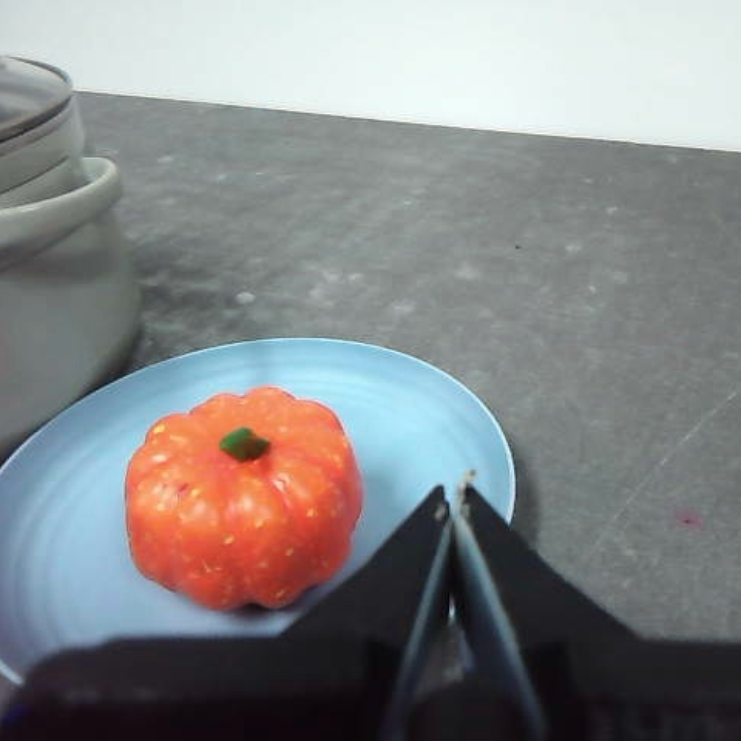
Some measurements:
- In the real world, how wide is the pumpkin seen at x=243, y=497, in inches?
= 3.0
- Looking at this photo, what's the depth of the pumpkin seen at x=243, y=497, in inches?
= 8.7
